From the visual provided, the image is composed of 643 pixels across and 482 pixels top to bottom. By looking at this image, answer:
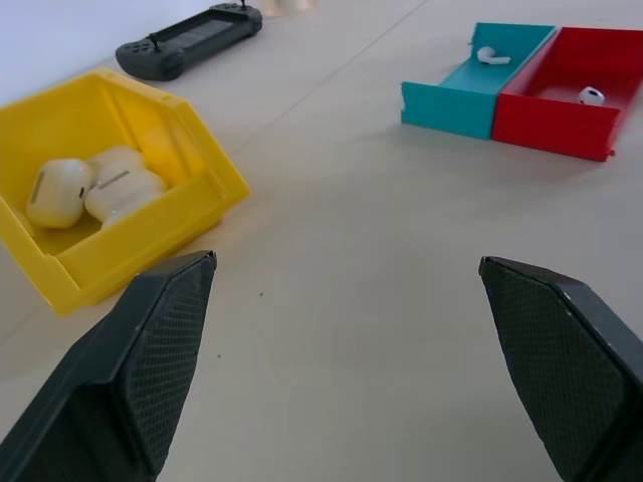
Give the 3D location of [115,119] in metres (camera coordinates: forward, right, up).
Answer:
(0.340, -0.177, 0.106)

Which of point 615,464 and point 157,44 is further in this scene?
point 157,44

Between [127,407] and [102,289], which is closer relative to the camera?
[127,407]

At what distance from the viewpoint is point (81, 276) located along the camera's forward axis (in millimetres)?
228

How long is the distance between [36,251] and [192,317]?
19.0 centimetres

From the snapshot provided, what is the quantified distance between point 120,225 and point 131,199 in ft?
0.173

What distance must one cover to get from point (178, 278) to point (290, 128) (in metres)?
0.326

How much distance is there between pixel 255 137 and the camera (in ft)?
1.243

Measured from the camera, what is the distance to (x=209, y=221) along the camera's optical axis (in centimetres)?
26.4

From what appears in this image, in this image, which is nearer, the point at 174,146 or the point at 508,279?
the point at 508,279

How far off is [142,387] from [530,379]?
0.236 feet

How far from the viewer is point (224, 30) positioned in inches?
22.15

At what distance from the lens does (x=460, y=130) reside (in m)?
0.321

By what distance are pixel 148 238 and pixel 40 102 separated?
0.173 metres

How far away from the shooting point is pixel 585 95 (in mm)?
303

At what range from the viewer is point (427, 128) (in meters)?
0.340

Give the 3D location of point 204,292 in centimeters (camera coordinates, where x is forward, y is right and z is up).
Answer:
(9.0, -2.6, -1.1)

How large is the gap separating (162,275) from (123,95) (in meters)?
0.293

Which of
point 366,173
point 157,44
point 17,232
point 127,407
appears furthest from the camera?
point 157,44

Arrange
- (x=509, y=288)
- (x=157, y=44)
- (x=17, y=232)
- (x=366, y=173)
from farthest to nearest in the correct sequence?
1. (x=157, y=44)
2. (x=366, y=173)
3. (x=17, y=232)
4. (x=509, y=288)

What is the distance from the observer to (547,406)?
0.073 m

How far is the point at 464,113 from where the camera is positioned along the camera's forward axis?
30.8cm

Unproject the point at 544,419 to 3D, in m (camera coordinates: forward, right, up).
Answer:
(0.074, 0.042, -0.033)
